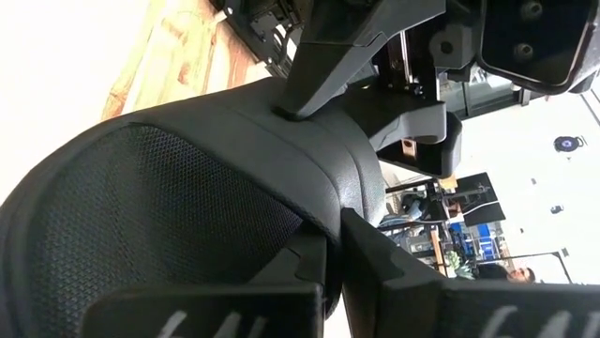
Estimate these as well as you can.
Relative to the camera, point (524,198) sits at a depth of 398 centimetres.
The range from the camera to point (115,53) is 30 centimetres.
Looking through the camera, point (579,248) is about 346 centimetres away.
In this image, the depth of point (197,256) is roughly 11 centimetres.
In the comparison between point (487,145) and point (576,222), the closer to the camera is point (576,222).
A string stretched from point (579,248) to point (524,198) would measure 78 centimetres.
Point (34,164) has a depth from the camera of 21 centimetres.
